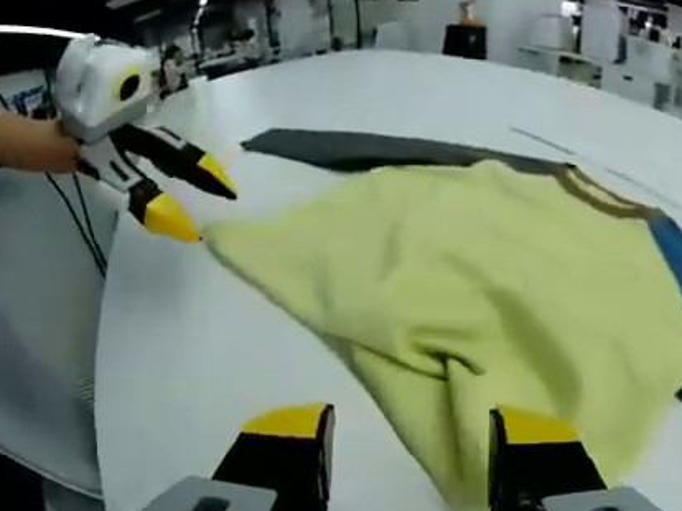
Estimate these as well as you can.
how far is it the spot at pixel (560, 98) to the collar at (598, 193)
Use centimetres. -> about 51 centimeters
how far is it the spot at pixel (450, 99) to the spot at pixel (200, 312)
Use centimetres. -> about 61 centimeters
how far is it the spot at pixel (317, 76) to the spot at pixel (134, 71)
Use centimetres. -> about 95 centimeters
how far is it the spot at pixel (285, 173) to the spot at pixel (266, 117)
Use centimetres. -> about 32 centimeters
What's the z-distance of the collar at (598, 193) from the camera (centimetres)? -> about 28 centimeters
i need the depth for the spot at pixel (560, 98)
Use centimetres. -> about 62 centimeters
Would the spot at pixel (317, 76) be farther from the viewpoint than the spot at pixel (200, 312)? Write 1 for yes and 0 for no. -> 1
